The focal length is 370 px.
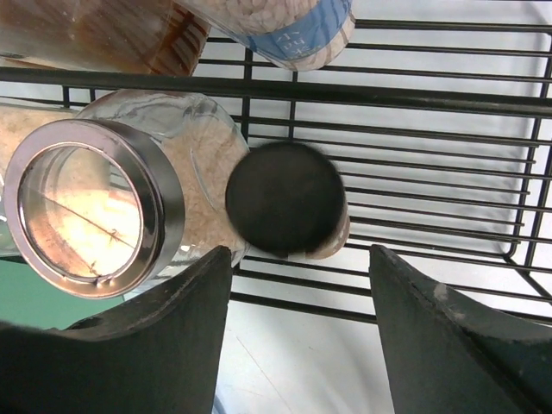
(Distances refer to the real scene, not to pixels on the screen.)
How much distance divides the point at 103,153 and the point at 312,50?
3.78 inches

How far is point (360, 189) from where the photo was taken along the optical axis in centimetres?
35.2

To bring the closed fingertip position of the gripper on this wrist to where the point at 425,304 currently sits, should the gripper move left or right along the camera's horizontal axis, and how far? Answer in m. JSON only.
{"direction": "right", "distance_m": 0.024}

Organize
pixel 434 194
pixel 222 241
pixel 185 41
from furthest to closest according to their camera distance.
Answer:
pixel 434 194
pixel 185 41
pixel 222 241

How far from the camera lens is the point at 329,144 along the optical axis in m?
0.35

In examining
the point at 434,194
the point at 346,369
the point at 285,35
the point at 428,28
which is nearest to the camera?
the point at 285,35

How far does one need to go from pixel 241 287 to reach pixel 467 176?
256mm

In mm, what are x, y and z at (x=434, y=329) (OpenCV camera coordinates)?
(33, 25, 74)

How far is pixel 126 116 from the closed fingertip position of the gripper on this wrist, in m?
0.09

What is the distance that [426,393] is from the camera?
0.08 meters

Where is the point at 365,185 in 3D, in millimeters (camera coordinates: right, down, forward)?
(86, -20, 352)

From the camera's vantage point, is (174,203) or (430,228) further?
(430,228)

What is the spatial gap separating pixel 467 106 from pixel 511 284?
0.31 m

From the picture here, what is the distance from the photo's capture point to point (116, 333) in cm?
6.2

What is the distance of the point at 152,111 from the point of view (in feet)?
0.52

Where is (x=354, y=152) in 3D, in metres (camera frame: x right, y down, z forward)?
(0.074, -0.052, 0.347)

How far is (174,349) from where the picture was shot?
82 millimetres

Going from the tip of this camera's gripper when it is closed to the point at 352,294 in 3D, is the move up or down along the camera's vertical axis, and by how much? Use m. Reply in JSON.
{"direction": "down", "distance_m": 0.073}

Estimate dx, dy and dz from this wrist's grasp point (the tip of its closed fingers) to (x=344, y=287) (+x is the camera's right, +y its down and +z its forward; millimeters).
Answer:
(61, 65, 229)

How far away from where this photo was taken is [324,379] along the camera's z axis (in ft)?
1.33

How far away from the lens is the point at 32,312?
0.34 m

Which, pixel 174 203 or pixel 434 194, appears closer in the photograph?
pixel 174 203

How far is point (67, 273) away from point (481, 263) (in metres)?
0.32

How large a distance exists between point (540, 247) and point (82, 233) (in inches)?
14.39

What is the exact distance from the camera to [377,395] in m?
0.39

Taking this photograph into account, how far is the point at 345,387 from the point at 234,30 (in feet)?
1.27

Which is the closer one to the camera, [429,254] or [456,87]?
[456,87]
